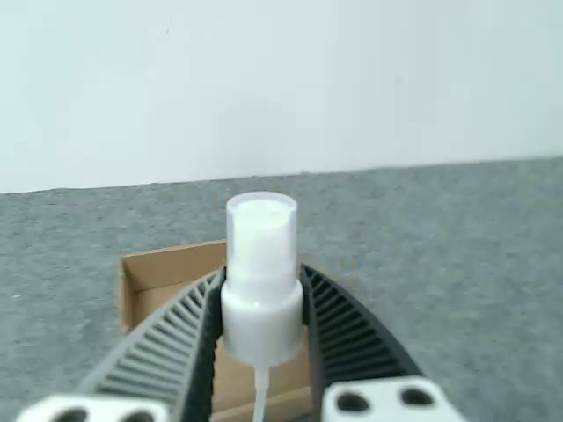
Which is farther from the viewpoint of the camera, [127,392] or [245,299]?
[245,299]

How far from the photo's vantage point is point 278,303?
110 millimetres

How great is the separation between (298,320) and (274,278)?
1.7 cm

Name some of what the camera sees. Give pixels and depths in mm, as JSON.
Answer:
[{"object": "box", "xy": [167, 268], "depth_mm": 345}]

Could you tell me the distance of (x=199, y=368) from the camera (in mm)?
86

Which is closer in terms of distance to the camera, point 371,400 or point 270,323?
point 371,400

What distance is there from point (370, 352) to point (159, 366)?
0.146 ft

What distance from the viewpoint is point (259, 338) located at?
11.3 cm

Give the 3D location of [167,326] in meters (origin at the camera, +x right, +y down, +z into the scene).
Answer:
(-0.025, 0.028, 0.095)

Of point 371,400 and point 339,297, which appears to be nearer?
point 371,400

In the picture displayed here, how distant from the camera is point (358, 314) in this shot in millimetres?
101

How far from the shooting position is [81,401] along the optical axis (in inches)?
2.85

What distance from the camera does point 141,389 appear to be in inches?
3.02

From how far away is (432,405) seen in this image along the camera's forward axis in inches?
2.79

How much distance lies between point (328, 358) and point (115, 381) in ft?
0.145

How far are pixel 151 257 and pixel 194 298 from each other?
0.796 feet

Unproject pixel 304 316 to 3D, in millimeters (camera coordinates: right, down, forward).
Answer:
(10, 31, 119)

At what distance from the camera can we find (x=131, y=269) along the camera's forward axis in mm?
337
